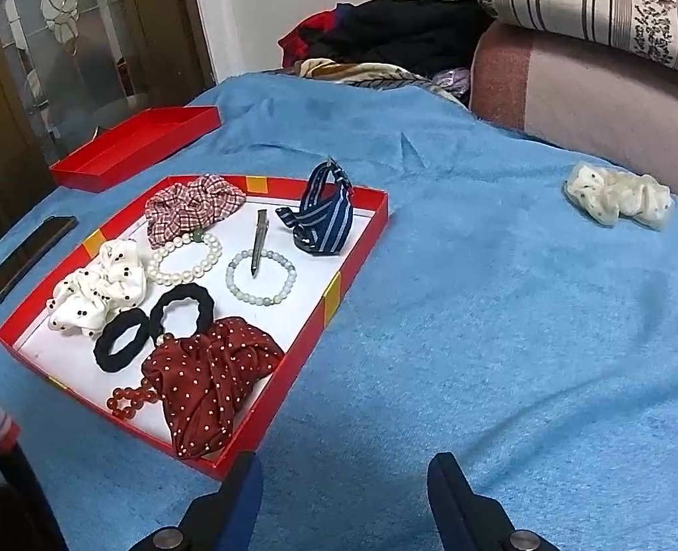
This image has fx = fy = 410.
Q1. Okay, point (384, 355) versus point (575, 45): which one's closer to the camera?
A1. Point (384, 355)

Q2. How much distance separates the camera from point (52, 306)?
A2. 10.4 inches

Q3. Now find how far point (510, 48) is from point (580, 262).
A3. 17.0 inches

Q4. Point (575, 45) is how far from point (380, 191)?
A4. 17.4 inches

Q5. Does the camera see point (510, 48) at a greater distance than point (332, 294)? (Y/N)
A5. Y

Q6. Camera-to-point (580, 262) range?
A6. 11.9 inches

